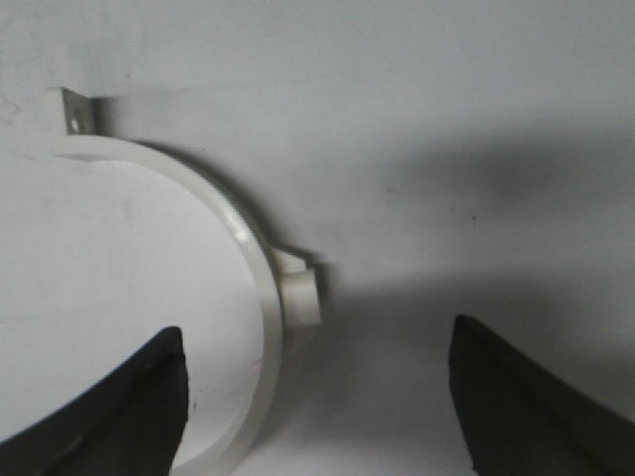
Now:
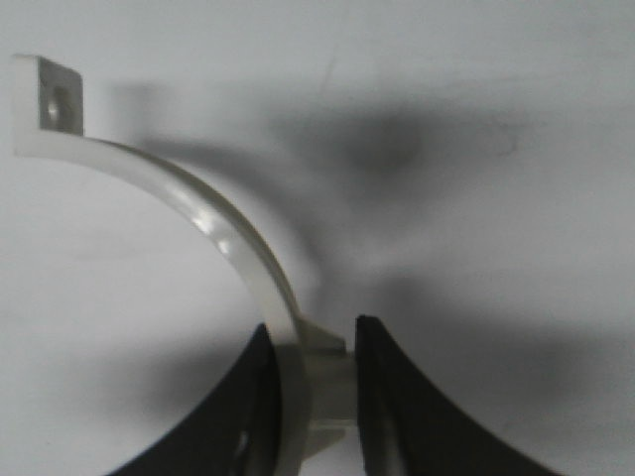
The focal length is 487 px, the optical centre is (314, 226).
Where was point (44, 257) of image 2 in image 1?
out of view
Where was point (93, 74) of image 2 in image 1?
out of view
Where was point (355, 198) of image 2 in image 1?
out of view
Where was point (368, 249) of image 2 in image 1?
out of view
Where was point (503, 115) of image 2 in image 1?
out of view
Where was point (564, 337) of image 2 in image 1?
out of view
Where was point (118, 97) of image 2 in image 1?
out of view
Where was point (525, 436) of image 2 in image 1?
out of view
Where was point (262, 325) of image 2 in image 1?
on the gripper
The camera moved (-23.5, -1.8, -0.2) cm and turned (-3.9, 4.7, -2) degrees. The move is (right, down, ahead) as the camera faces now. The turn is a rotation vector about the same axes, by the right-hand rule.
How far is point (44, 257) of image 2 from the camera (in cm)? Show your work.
Same point in image 1: out of view, so can't triangulate
Estimated depth ≈ 14.8 cm
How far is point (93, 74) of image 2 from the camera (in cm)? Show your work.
Same point in image 1: out of view, so can't triangulate
Estimated depth ≈ 14.4 cm
